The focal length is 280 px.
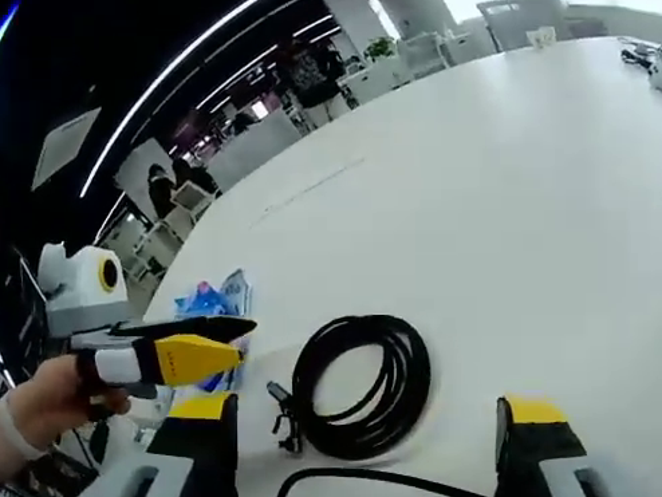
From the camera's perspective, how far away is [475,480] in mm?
95

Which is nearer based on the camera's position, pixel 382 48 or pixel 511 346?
pixel 511 346

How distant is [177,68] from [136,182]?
7.150 ft

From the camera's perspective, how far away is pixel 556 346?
0.391 ft

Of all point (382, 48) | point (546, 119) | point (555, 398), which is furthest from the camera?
point (382, 48)

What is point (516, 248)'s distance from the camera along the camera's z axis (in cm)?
18.6

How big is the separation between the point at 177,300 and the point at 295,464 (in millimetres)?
342

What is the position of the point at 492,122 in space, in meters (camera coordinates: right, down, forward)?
(0.242, -0.204, 0.356)

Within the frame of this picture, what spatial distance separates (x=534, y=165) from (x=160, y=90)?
552.7cm

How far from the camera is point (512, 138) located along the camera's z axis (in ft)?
0.97

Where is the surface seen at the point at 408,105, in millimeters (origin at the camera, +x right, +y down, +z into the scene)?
(191, -385, 660)

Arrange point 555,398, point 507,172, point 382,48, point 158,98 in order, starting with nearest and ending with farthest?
point 555,398 → point 507,172 → point 382,48 → point 158,98

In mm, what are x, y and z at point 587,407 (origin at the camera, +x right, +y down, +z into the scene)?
(133, 81, 83)

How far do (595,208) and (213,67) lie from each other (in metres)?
5.64

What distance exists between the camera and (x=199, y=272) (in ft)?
1.96

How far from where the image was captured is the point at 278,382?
0.23m

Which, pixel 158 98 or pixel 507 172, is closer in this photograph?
pixel 507 172

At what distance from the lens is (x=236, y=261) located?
487mm

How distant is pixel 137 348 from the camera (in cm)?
11.7

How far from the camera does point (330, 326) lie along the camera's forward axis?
22.5 cm

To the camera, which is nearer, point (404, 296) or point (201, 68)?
point (404, 296)

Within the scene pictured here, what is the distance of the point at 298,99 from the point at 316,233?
8.360 feet

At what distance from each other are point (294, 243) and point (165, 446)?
34.6 cm
